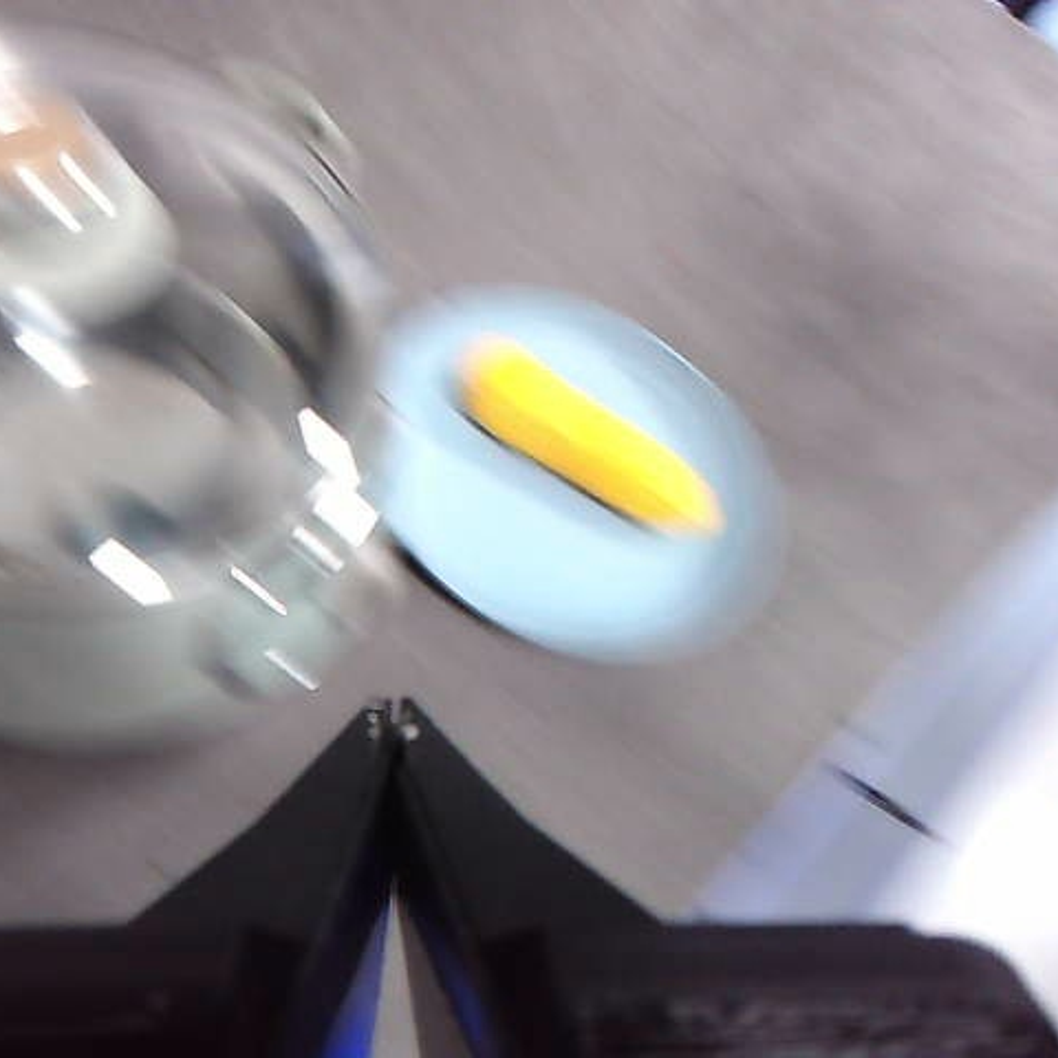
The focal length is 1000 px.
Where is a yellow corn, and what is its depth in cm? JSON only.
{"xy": [519, 397], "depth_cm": 50.0}
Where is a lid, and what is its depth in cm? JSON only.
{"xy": [34, 292], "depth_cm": 32.4}
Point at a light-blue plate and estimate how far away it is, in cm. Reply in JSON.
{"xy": [519, 545], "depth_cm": 49.0}
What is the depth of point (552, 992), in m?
0.054
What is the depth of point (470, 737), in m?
0.444
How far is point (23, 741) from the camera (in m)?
0.417
